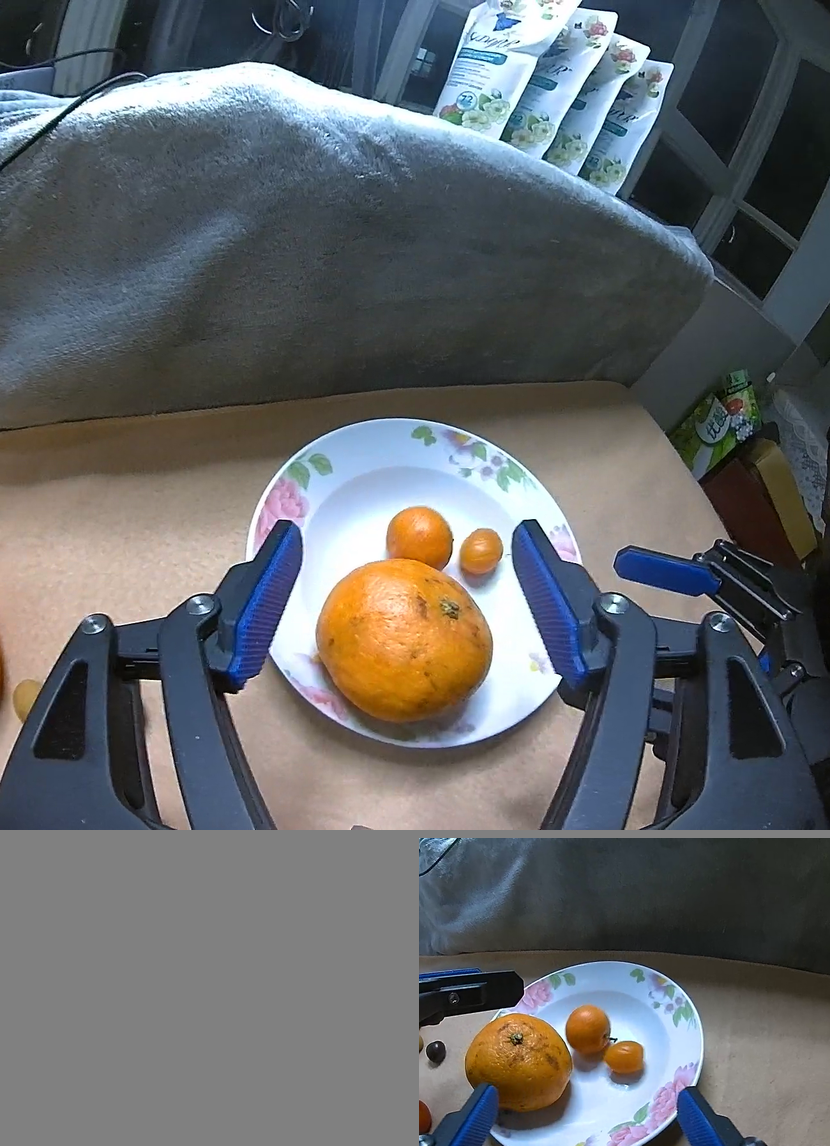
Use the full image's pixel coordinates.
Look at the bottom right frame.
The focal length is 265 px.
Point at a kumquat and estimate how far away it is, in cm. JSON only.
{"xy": [624, 1056], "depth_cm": 17.9}
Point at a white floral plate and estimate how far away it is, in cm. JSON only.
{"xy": [687, 1021], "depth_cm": 17.8}
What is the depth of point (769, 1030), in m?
0.178
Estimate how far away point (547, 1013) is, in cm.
24.2
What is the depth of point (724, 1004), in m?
0.205
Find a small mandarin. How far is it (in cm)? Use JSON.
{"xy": [588, 1029], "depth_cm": 19.3}
